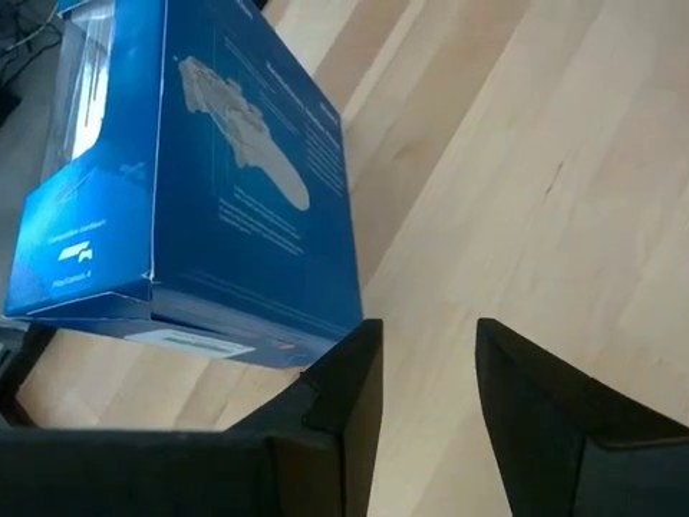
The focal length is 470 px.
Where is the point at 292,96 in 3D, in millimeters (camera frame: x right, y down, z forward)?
(-32, -100, 292)

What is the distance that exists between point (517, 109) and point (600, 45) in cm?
6.7

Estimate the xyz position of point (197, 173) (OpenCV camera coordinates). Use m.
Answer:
(-0.057, -0.033, 0.188)

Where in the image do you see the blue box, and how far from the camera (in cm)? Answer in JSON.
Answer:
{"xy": [193, 187], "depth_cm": 18.3}

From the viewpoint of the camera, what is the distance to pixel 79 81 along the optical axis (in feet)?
0.680

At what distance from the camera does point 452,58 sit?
33.6cm

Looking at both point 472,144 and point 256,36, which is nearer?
point 256,36

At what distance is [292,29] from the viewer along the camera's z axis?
0.422 meters

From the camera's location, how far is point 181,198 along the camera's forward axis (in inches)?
6.89

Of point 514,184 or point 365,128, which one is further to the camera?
point 365,128

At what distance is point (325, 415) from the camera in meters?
0.063

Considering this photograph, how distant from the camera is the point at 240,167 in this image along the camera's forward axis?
0.711 feet

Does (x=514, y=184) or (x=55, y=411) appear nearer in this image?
(x=514, y=184)

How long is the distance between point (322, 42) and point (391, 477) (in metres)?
0.342

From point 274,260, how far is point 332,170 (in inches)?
4.61

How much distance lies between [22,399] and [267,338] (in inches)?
12.26

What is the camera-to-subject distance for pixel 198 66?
20.8 cm

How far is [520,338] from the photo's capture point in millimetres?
91
